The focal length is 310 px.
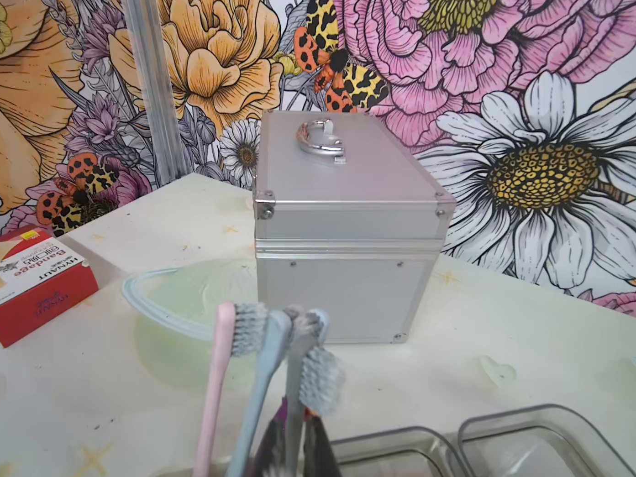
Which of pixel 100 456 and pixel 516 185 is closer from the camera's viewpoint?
pixel 100 456

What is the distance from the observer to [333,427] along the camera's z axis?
0.257 meters

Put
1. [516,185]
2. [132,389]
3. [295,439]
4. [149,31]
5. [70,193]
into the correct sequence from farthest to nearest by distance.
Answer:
[149,31] > [70,193] > [516,185] > [132,389] > [295,439]

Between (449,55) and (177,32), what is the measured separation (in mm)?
442

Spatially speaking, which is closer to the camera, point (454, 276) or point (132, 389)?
point (132, 389)

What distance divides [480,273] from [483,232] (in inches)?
2.22

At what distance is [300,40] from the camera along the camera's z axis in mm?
449

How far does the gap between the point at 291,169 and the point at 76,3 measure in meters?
0.457

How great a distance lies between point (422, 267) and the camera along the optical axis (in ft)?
0.912

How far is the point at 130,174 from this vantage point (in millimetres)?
581

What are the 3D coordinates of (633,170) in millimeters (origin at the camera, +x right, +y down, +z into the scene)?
(336, -67, 365)

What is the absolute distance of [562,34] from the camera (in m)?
0.342

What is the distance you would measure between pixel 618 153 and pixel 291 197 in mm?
369

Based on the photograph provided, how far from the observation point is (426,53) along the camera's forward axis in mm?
395

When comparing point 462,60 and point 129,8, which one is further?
point 129,8

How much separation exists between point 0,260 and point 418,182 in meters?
0.444

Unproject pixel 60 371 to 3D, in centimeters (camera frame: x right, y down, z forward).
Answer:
(-24.6, 11.8, 26.7)

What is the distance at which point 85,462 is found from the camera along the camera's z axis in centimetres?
21.3

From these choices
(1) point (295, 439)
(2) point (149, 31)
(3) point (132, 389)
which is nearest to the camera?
(1) point (295, 439)

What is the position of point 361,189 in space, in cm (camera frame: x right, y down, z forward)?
(3.4, -3.5, 25.2)

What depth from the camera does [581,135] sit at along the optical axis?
370 mm

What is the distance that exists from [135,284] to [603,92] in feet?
1.816

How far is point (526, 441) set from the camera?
0.556 ft
